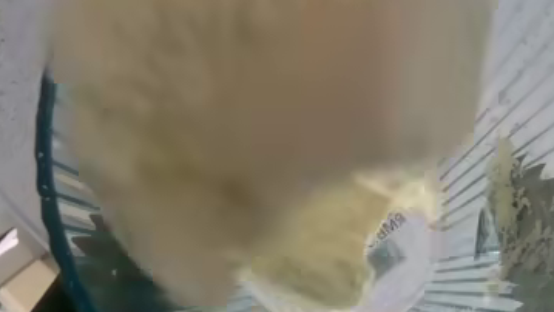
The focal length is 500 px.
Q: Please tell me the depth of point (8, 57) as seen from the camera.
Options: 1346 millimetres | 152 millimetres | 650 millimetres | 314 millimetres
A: 314 millimetres
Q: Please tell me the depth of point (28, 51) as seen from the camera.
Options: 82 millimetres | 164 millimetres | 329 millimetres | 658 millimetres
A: 329 millimetres
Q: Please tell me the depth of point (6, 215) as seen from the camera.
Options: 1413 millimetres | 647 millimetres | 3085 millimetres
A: 647 millimetres
